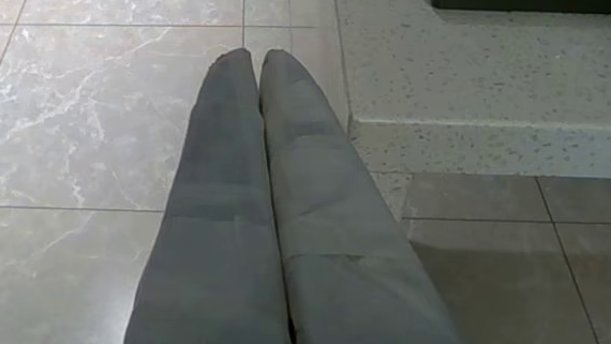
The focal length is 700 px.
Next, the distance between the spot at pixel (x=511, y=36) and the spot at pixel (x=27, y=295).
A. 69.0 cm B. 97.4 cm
B.

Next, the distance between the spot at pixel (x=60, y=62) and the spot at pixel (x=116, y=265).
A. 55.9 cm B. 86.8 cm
A.

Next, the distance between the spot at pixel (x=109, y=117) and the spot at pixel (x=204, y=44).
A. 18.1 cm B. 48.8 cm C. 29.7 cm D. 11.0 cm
C.

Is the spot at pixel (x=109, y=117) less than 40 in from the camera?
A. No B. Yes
A.

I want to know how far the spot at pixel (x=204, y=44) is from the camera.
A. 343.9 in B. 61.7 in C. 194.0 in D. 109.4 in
B.

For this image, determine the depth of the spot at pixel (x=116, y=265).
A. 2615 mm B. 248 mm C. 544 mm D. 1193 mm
D.

